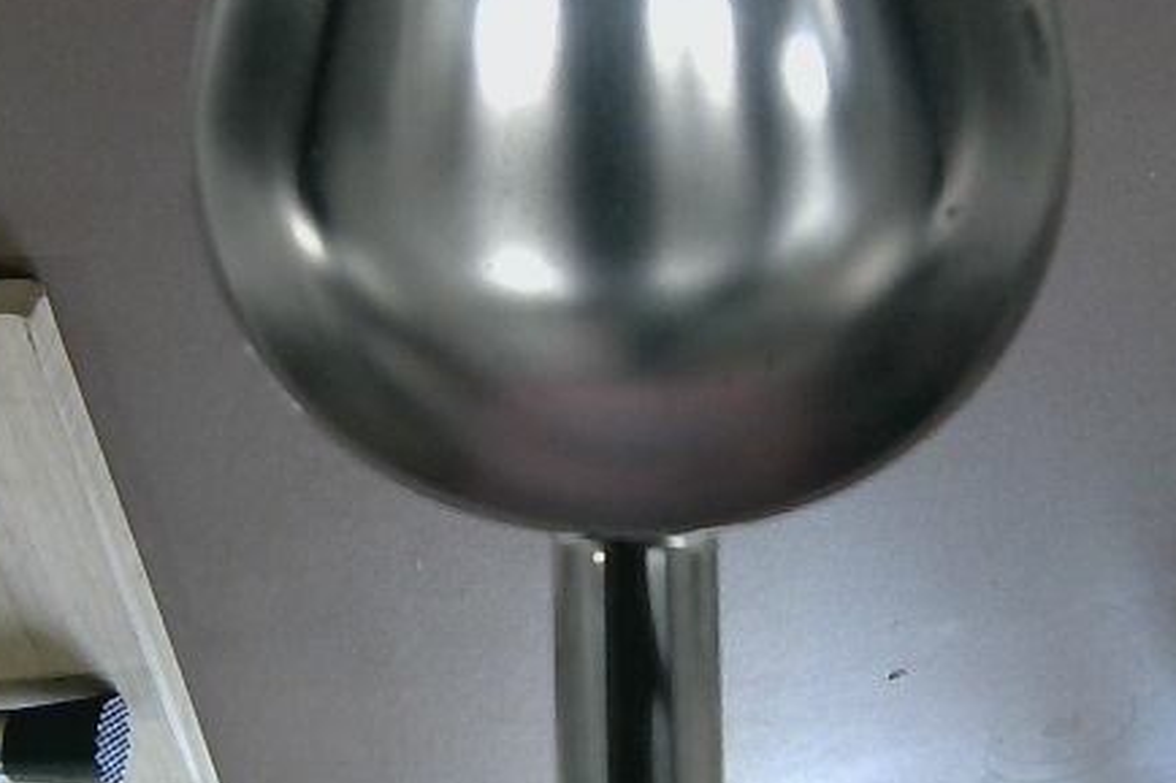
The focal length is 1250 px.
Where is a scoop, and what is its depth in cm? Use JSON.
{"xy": [638, 79], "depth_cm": 10.0}
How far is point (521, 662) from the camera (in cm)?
46.7
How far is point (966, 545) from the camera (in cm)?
43.2
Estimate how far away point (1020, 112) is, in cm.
11.3
